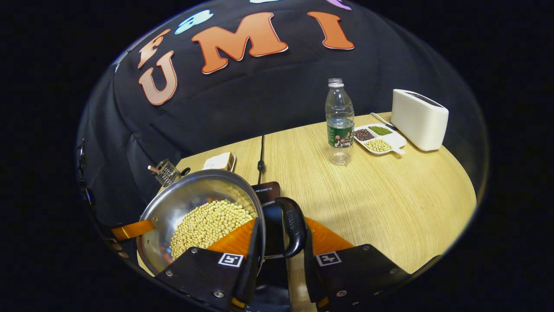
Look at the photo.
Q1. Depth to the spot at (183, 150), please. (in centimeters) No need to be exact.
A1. 70 cm

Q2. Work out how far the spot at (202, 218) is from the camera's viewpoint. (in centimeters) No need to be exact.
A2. 21 cm

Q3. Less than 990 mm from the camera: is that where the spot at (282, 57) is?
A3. Yes

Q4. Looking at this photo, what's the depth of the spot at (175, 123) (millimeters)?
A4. 574 mm

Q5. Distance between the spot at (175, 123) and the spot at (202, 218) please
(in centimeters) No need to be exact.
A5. 65 cm

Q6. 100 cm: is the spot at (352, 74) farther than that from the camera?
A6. No

